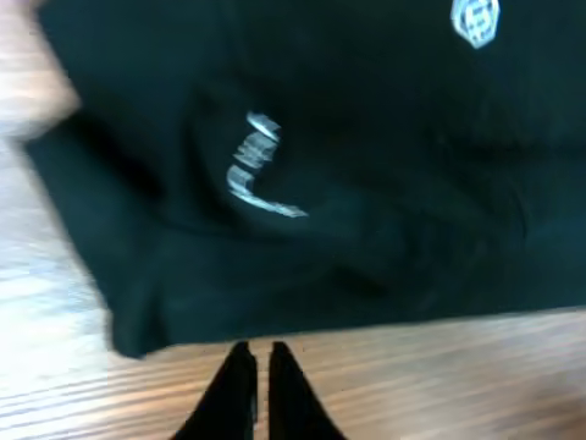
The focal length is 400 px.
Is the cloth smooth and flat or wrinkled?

Wrinkled

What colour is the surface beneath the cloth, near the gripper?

The surface near the gripper is a light wood brown.

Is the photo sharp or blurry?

The photo is blurry, with soft edges and little fine detail.

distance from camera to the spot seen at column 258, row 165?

around 16.2 cm

